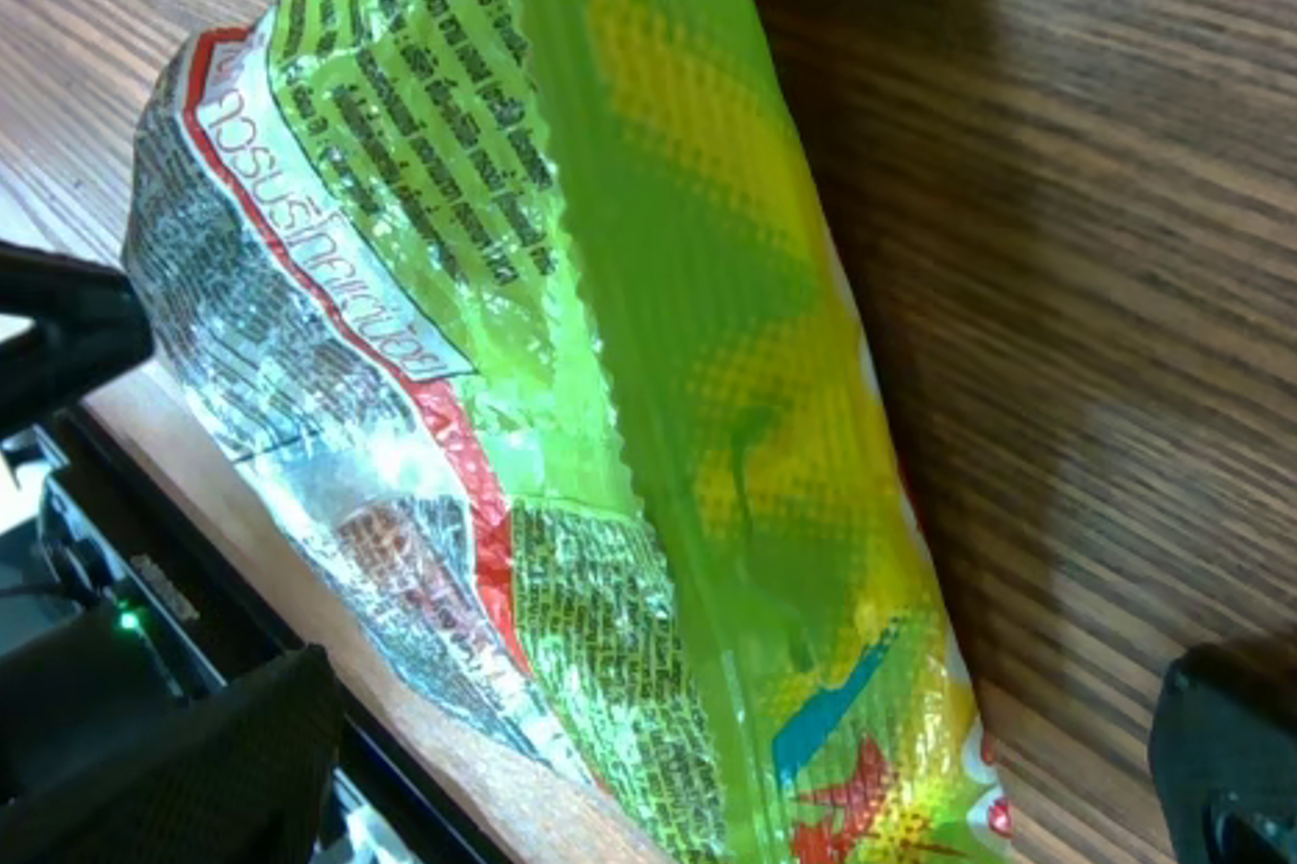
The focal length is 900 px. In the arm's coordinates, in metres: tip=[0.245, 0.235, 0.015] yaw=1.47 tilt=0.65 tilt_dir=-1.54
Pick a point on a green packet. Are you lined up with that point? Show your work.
Green packet: at (481, 256)
Going straight down, the gripper lands at: (748, 697)
Error right in the image ~ -0.029 m
Error up in the image ~ 0.044 m
Image right, in the arm's axes = (cos(yaw), sin(yaw)) = (cos(1.47), sin(1.47)) = (0.101, 0.995)
Image up, in the arm's axes = (-sin(yaw), cos(yaw)) = (-0.995, 0.101)
Move = error right * image right + error up * image up = -0.029 * (0.101, 0.995) + 0.044 * (-0.995, 0.101) = (-0.047, -0.024) m
Target = tip + move = (0.245, 0.235) + (-0.047, -0.024) = (0.198, 0.211) m
Distance to move = sqrt((-0.047)**2 + (-0.024)**2) = 0.053 m
Lined up (within 0.02 m)? 0.053 >= 0.02, so no
